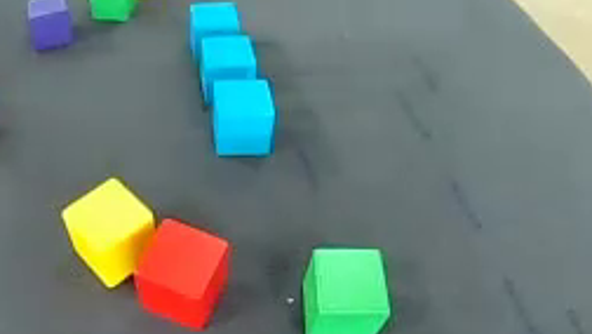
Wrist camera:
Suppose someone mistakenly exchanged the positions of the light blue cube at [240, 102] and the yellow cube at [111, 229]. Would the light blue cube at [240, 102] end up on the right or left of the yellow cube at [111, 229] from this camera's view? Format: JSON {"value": "left"}
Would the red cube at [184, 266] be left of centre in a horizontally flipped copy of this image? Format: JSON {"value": "no"}
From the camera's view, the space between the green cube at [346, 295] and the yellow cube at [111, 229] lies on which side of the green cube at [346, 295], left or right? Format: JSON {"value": "left"}
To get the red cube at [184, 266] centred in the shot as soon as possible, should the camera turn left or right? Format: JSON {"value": "left"}
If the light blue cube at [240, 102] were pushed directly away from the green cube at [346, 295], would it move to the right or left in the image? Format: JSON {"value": "left"}
